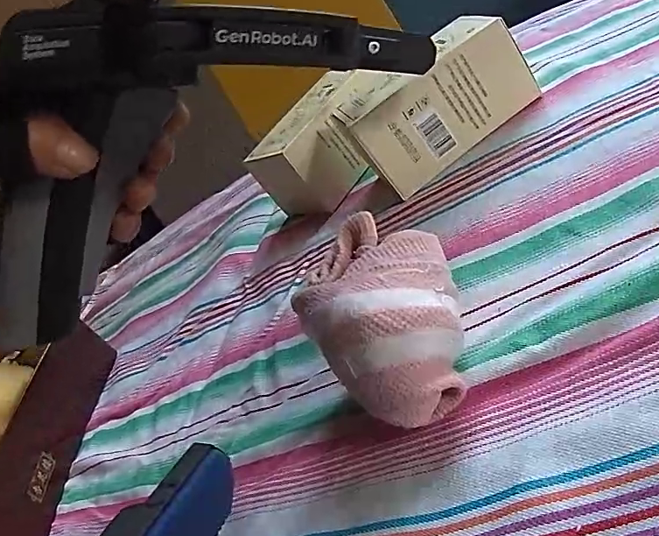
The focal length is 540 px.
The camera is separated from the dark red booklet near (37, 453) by 30.4 cm.
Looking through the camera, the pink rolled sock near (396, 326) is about 14.3 cm away.
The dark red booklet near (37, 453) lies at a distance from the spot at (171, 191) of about 100.7 cm.
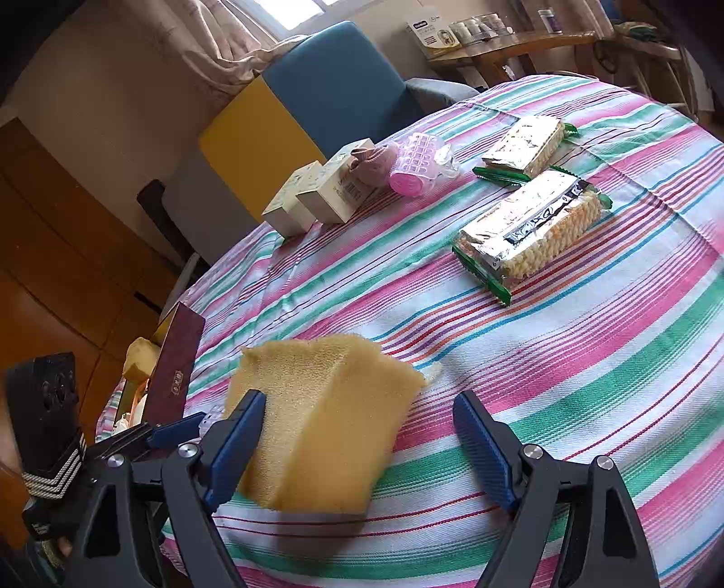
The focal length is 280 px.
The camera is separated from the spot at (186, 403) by 28.5 cm.
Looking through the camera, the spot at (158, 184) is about 103.1 cm away.
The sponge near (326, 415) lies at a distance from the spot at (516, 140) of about 23.9 cm.
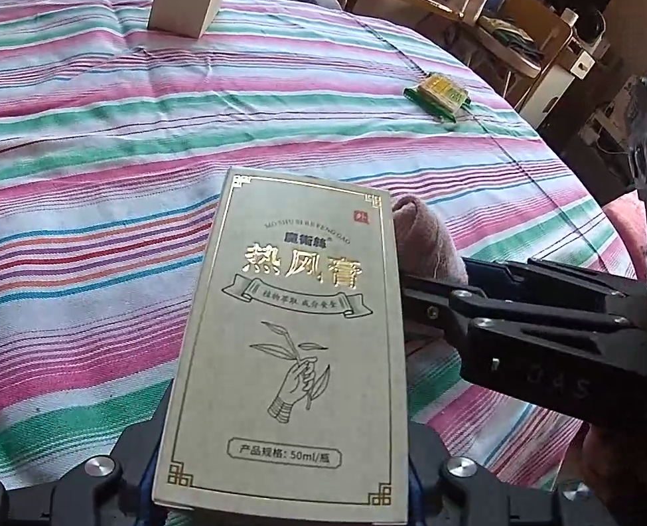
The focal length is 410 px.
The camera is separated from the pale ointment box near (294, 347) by 9.0 cm.
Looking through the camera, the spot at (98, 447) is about 10.5 cm away.
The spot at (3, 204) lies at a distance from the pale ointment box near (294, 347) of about 15.5 cm.
